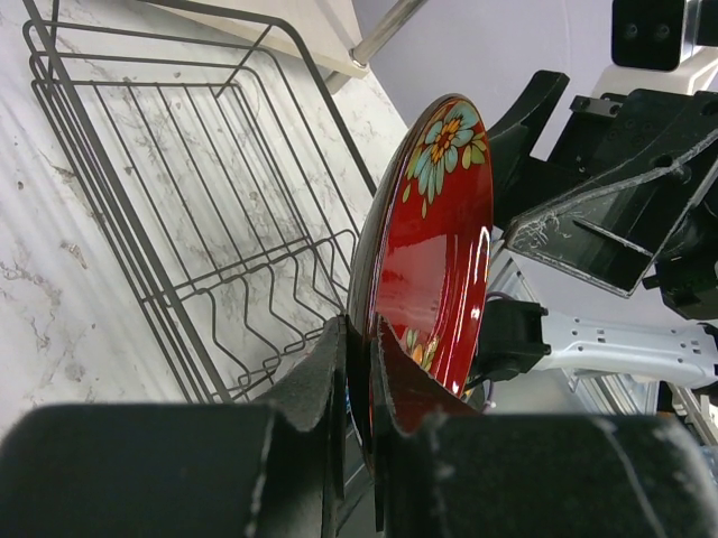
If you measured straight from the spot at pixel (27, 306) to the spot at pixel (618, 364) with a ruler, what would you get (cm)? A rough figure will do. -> 56
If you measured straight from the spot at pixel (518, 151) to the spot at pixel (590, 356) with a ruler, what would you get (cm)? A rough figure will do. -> 32
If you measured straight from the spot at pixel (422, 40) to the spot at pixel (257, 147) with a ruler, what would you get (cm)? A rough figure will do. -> 37
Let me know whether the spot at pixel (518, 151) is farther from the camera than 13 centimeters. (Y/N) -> Y
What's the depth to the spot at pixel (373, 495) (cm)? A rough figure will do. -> 6
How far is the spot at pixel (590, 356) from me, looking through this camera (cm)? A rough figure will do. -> 48
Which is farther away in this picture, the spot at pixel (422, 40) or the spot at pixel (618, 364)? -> spot at pixel (422, 40)
